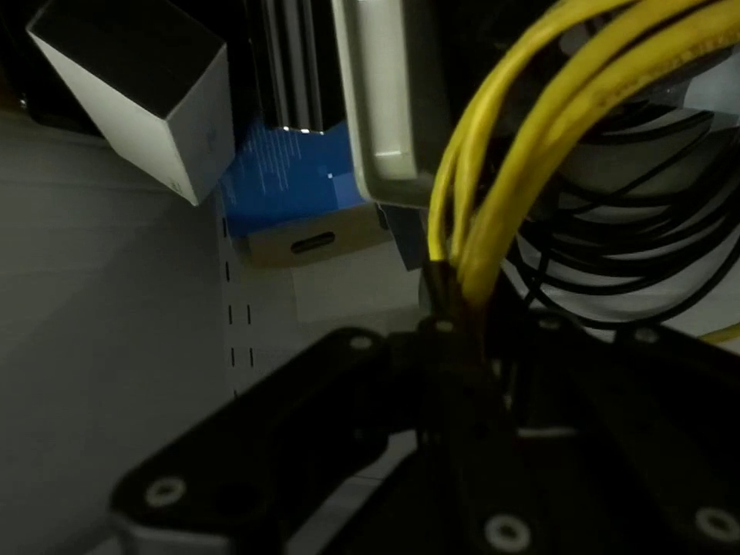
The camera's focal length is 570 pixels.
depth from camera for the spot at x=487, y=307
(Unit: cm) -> Maybe 14.9 cm.
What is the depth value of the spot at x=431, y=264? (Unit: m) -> The spot at x=431, y=264 sits about 0.163 m away.
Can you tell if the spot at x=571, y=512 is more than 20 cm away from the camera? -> No
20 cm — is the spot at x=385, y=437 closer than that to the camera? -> Yes
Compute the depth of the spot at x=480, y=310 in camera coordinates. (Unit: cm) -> About 15.3 cm from the camera.
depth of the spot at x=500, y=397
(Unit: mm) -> 95 mm or so.
